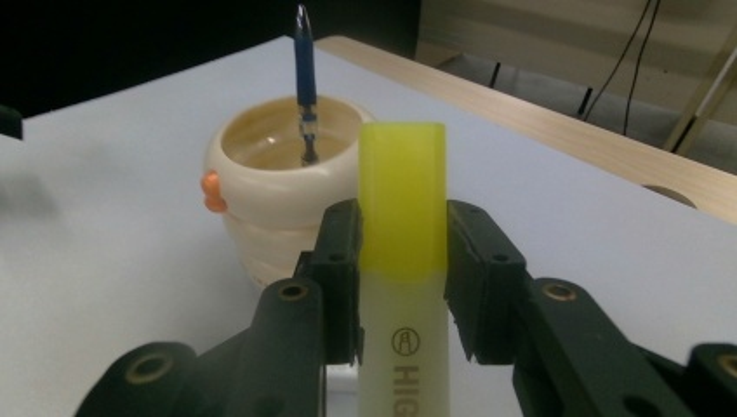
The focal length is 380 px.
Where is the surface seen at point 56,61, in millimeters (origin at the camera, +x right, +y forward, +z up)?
(-584, 703, 274)

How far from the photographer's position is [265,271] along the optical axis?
0.722 feet

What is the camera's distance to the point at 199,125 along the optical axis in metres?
0.41

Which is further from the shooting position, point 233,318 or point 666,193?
point 666,193

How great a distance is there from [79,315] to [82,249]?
6.5cm

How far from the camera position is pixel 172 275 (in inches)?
10.21

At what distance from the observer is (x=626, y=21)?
3.672 feet

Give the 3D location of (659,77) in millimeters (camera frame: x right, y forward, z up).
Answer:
(896, 1150, 401)

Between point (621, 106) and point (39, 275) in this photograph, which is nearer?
point (39, 275)

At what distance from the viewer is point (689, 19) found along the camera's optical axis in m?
1.03

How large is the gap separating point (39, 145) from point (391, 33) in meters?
1.09

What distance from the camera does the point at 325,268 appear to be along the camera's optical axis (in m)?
0.07

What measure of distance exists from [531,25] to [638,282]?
1.35 m

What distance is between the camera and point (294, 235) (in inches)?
7.71

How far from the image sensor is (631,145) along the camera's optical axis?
37.9 cm

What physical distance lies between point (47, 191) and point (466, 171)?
1.232ft
